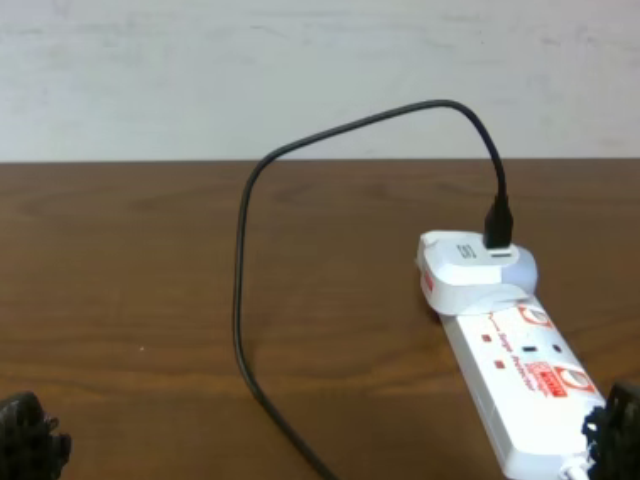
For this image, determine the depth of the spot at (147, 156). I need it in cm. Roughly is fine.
61 centimeters
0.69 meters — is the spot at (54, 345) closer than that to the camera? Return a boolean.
true
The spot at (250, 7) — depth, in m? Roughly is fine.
0.54 meters
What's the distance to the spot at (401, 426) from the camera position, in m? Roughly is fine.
0.29 meters
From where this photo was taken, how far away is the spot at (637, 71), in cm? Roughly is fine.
60 centimeters
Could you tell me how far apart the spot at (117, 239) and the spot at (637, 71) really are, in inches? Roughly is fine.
22 inches
